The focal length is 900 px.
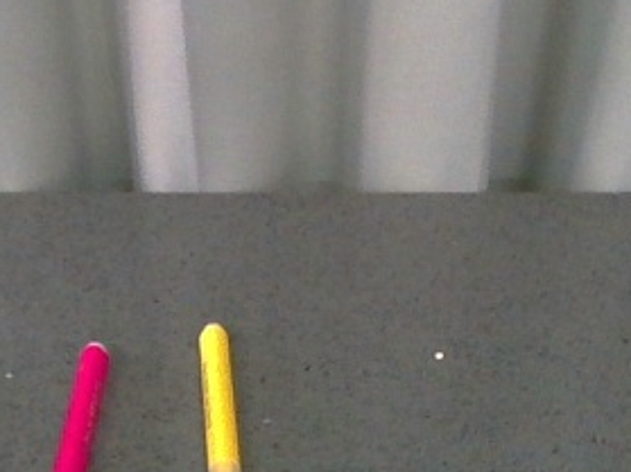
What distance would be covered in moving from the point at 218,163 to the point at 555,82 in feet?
0.831

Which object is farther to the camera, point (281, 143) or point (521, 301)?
point (281, 143)

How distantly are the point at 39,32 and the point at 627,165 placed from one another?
16.99 inches

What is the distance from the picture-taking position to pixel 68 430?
0.455 metres

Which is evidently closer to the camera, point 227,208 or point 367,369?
point 367,369

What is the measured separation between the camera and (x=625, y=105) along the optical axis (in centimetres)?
64.0

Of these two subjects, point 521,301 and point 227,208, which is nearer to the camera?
point 521,301

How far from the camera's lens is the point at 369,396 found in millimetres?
496

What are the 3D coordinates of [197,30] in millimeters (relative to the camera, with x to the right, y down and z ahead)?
(-78, -136, 581)

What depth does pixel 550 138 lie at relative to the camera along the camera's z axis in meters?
0.691

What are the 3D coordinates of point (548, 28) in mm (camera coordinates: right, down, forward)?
(165, -148, 640)

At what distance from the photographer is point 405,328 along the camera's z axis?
1.774 ft

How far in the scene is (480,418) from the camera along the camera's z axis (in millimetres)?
486

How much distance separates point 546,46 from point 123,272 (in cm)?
33.8

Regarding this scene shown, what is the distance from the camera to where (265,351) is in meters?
0.520

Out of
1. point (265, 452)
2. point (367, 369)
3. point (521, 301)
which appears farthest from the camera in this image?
point (521, 301)

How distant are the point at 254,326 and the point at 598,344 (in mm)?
196

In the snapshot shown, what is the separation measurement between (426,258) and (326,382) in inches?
5.23

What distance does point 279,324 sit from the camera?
1.772 ft

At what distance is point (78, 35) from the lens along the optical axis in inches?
24.43

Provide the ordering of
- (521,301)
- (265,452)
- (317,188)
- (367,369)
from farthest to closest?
(317,188), (521,301), (367,369), (265,452)

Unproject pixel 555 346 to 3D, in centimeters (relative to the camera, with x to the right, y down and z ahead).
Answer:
(13.5, 6.1, 53.3)

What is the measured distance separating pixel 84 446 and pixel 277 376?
0.363 feet
